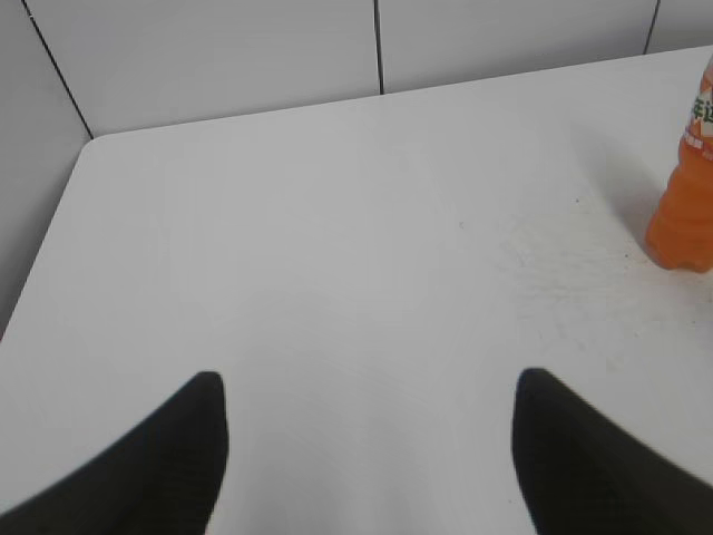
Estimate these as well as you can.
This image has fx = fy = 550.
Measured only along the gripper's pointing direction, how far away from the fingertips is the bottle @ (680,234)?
33.3 centimeters
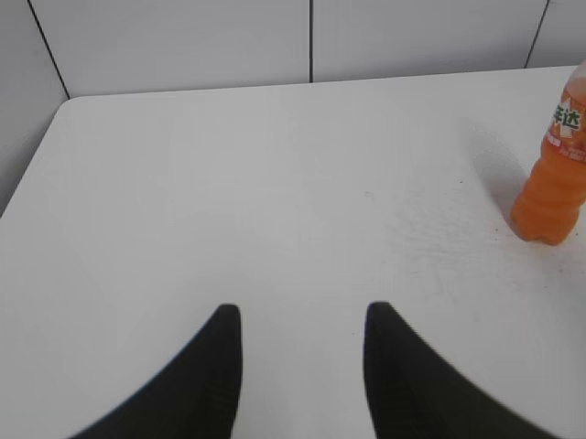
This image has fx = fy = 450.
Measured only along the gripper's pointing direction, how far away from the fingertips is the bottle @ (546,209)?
32.7 centimeters
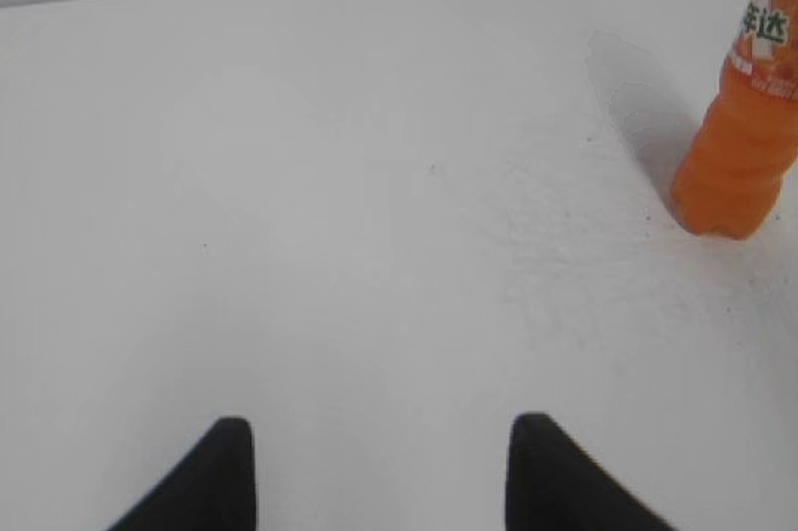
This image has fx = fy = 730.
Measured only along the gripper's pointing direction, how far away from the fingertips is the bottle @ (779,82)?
29.7 centimeters
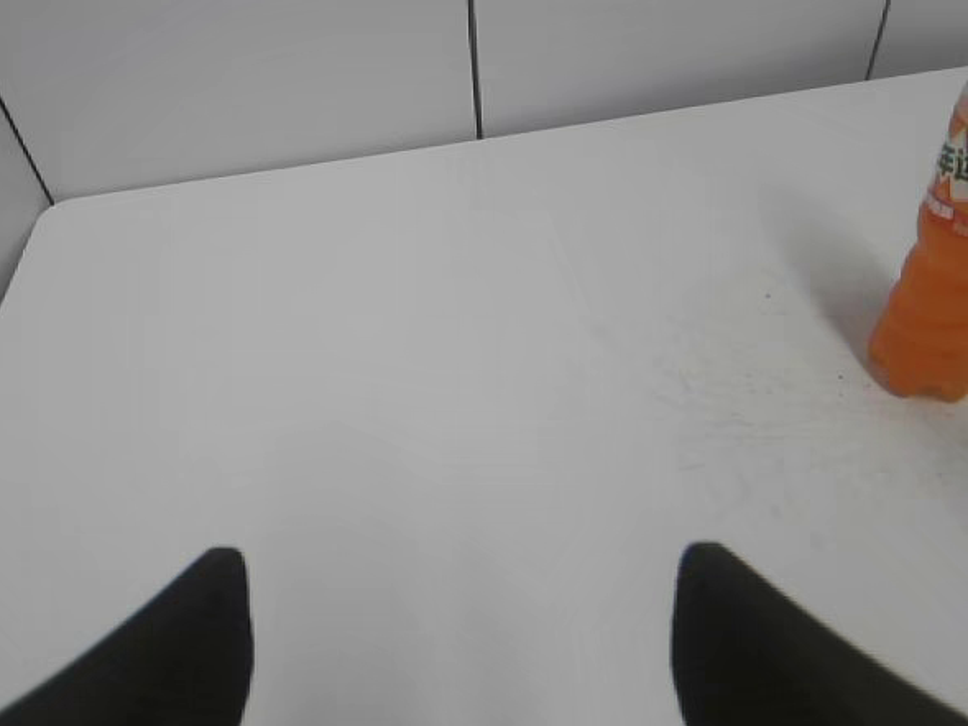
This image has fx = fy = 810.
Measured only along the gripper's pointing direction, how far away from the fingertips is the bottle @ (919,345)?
33.3 centimeters
